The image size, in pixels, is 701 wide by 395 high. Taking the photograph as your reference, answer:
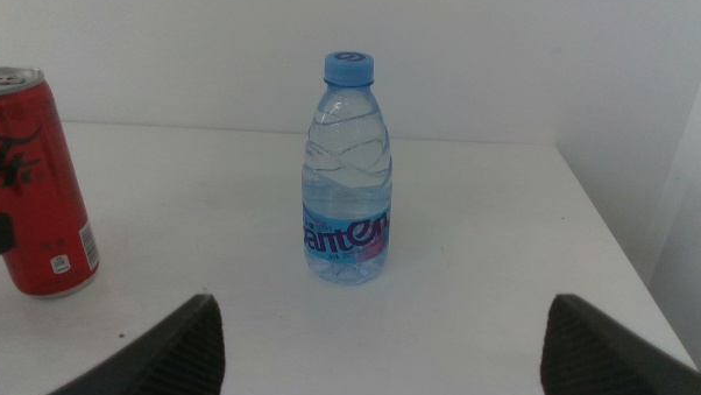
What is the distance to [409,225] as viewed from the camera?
0.470 m

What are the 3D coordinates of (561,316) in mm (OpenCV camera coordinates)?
(43, 24, 108)

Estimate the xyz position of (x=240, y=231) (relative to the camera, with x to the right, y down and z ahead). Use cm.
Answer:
(-9.4, 2.9, 45.1)

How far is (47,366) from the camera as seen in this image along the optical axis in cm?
31.9

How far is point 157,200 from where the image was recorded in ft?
1.605

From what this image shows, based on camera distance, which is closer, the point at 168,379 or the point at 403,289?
the point at 168,379

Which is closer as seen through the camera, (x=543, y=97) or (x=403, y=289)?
(x=403, y=289)

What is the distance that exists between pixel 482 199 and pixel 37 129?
376 millimetres

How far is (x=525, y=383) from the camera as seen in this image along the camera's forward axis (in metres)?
0.319

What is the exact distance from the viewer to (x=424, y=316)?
0.368 metres

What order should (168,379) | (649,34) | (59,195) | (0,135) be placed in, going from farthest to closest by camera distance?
(649,34)
(59,195)
(0,135)
(168,379)

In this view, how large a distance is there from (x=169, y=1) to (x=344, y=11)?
0.630 ft

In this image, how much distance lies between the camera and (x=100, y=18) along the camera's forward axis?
59.5 cm

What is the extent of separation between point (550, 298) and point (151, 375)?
35.8 cm

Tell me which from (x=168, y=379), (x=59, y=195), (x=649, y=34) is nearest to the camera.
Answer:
(x=168, y=379)

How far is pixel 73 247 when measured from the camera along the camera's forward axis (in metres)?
0.366

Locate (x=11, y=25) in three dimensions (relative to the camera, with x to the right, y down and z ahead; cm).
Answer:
(-38.8, -19.7, 60.6)

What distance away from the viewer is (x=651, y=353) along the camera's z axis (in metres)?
0.088

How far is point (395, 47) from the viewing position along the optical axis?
59.0 cm

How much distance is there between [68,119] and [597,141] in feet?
2.132

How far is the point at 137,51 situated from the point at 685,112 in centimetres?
63.3

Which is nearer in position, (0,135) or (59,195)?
(0,135)

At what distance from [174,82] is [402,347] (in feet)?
1.455
